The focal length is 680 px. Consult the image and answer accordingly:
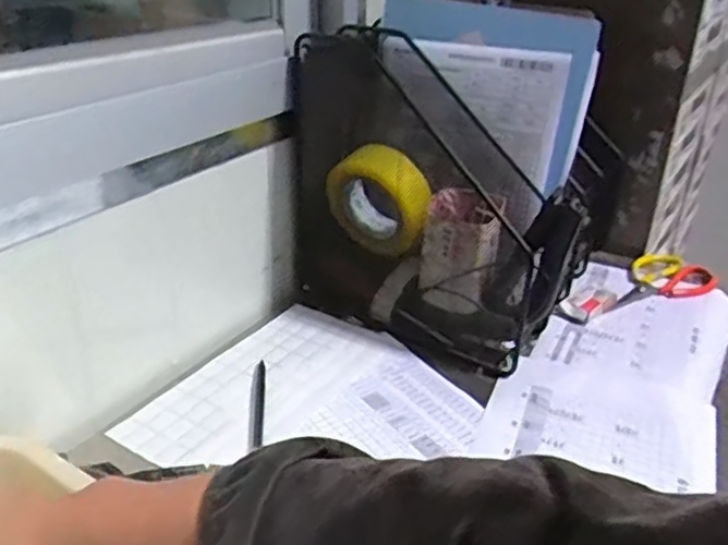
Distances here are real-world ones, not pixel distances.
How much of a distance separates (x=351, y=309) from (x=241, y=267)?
0.141 metres

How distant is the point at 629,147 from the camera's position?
0.965 metres

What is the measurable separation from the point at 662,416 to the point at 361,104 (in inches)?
17.54

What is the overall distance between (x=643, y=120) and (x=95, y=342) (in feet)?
2.404

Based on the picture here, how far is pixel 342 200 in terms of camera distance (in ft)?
2.531

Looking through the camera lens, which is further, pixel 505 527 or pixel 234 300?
pixel 234 300

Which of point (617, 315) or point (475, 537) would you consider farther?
point (617, 315)

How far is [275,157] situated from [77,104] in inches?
8.23

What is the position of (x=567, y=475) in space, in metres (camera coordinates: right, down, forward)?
(0.083, 0.083, 0.276)

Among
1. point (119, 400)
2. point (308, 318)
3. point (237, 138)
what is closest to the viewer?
point (119, 400)

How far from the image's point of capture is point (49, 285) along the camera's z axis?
0.549 metres

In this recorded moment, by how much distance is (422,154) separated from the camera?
76.1 centimetres

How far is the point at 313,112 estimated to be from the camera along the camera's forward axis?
2.451 ft

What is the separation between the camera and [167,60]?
2.317ft

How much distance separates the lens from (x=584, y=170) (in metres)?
0.826

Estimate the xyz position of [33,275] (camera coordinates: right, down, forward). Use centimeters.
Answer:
(-26.0, 0.2, 53.3)

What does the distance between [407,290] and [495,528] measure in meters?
0.496

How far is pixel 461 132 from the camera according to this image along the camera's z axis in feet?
2.419

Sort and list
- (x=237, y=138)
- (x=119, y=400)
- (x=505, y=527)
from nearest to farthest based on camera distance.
(x=505, y=527) < (x=119, y=400) < (x=237, y=138)

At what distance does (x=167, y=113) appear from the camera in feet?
2.394

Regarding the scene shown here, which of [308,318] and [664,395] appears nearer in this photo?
[664,395]

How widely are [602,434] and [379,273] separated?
0.960 ft

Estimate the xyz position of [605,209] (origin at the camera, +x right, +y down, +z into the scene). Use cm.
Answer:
(31.8, -8.3, 89.3)
